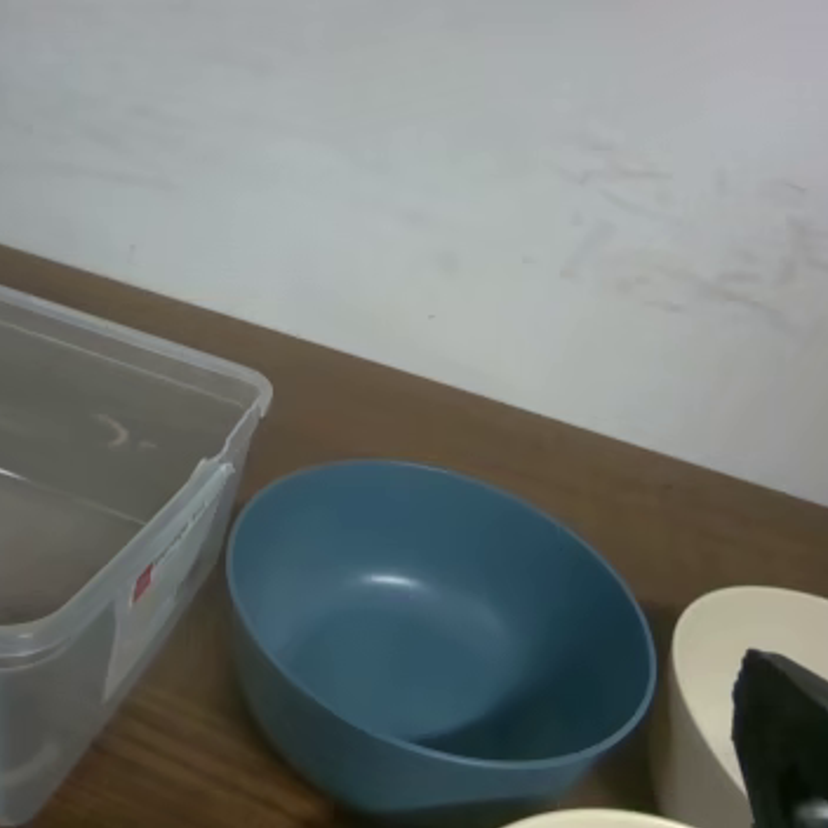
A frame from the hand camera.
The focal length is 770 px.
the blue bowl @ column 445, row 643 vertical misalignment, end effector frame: 7 in down.
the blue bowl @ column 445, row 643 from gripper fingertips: 11 in.
